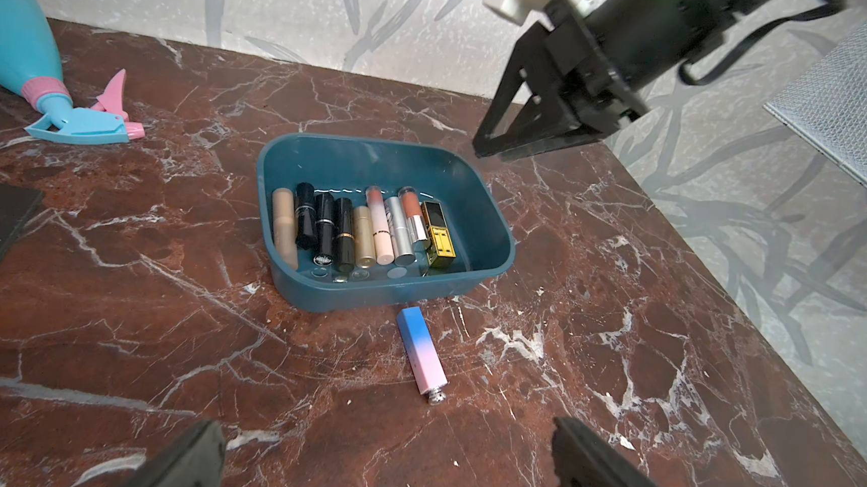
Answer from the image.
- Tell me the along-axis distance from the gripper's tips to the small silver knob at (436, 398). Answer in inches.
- Approximately 5.5 inches
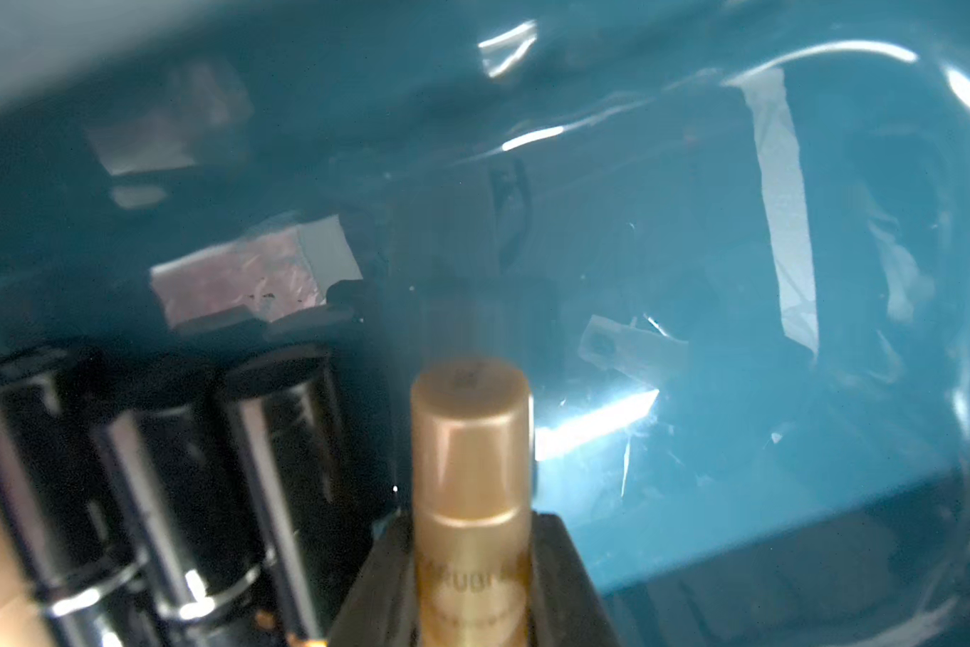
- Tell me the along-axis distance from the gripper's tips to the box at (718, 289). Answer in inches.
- Approximately 0.8 inches
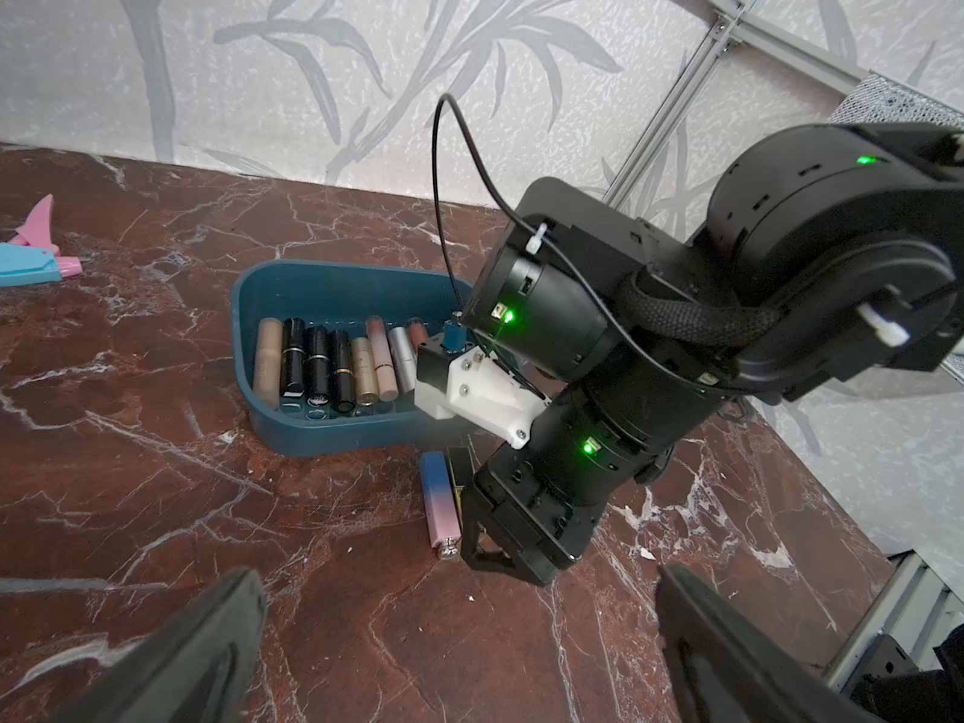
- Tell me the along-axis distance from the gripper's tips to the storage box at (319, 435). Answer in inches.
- Approximately 6.7 inches
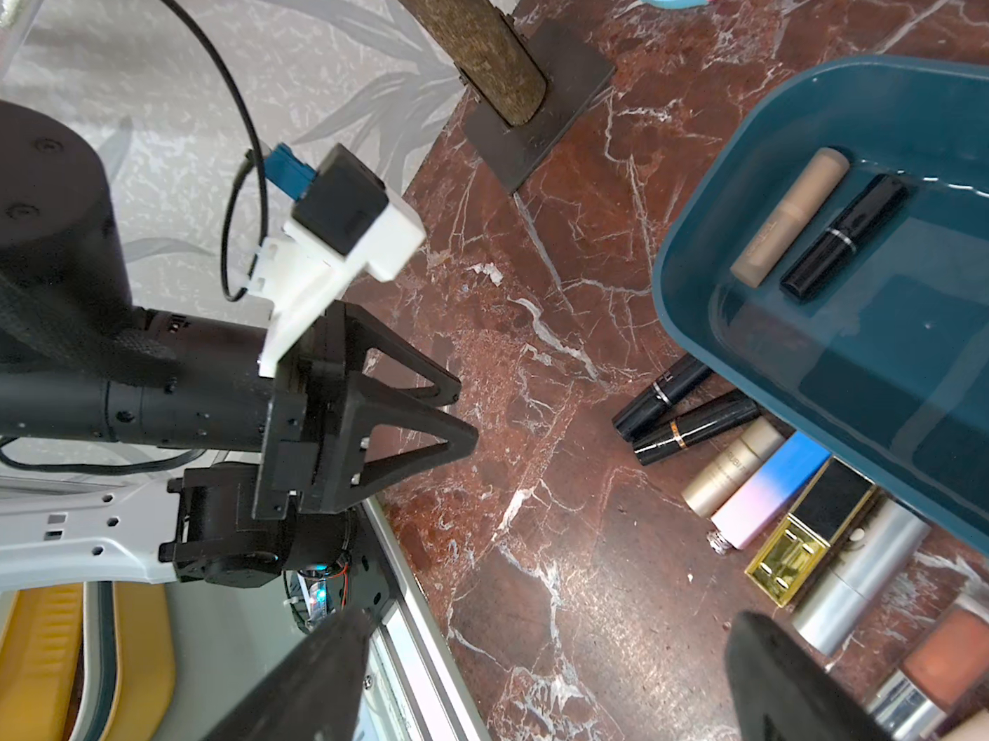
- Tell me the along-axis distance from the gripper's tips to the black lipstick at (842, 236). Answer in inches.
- Approximately 8.1 inches
